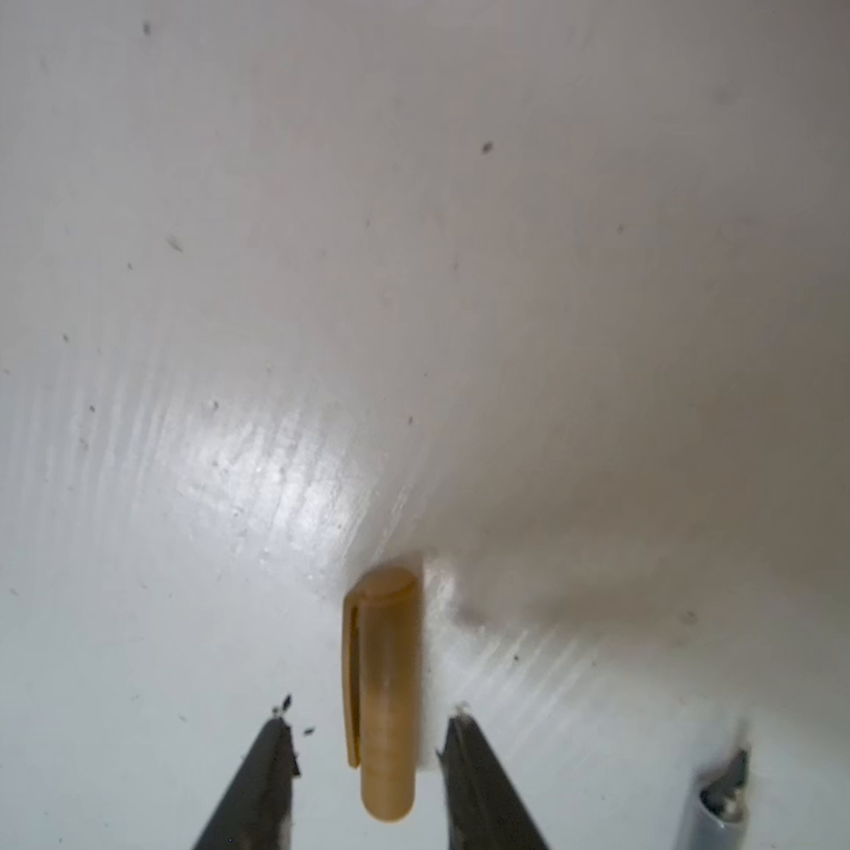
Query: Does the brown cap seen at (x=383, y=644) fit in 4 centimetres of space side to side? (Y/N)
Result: Y
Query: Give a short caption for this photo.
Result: Robot gripper over a tan pen cap
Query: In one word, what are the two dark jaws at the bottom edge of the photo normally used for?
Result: Gripping
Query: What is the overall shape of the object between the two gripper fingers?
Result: A long, narrow cylinder
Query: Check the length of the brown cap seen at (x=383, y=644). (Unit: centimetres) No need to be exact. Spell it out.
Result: six centimetres
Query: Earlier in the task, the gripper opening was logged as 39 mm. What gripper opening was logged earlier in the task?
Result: 39 mm
